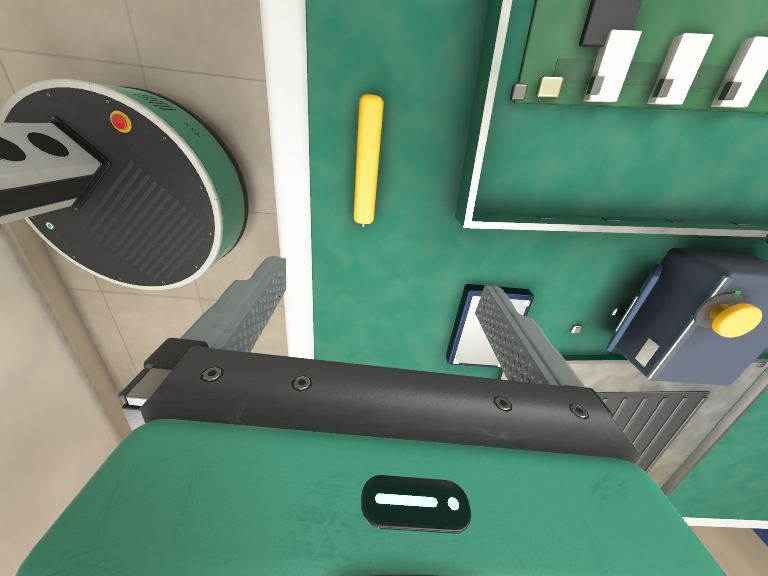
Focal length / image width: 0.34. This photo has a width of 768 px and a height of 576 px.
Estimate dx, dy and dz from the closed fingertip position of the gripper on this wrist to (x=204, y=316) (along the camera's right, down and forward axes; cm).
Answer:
(-6.5, 1.1, -6.1)

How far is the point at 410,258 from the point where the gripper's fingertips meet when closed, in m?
0.256

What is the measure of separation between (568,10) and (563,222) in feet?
0.679

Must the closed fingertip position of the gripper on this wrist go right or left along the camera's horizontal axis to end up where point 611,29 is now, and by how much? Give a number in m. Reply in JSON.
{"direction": "right", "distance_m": 0.222}

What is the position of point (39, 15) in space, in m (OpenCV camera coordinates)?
(-0.982, -0.777, 0.824)

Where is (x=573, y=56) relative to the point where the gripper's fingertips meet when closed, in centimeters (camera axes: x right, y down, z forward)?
(19.5, -23.9, 13.5)

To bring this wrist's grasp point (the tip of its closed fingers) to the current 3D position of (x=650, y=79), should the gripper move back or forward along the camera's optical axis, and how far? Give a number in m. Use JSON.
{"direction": "forward", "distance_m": 0.144}

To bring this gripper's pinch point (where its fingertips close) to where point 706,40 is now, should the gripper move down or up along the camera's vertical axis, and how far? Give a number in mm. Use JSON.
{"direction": "up", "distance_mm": 243}

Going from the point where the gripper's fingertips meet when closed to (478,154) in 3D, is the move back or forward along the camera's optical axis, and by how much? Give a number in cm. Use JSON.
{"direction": "forward", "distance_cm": 14.1}

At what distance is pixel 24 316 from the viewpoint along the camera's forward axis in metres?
1.137

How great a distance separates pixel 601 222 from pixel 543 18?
0.228 m

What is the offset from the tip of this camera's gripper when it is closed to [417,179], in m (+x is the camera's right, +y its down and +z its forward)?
(0.041, -0.135, 0.197)

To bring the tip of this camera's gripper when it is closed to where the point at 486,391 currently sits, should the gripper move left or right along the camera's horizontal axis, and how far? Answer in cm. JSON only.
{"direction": "right", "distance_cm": 2.6}

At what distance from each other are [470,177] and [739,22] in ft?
0.967

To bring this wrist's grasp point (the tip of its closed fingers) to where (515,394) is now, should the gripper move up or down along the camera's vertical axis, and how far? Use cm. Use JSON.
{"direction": "down", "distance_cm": 2.9}

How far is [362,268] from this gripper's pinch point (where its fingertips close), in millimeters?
261

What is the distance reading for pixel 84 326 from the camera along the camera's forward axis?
4.439ft

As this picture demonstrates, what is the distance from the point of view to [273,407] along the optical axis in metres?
0.063

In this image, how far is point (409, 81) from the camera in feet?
1.025

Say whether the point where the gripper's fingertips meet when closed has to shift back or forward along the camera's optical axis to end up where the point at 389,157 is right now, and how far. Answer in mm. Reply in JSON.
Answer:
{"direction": "forward", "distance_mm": 184}
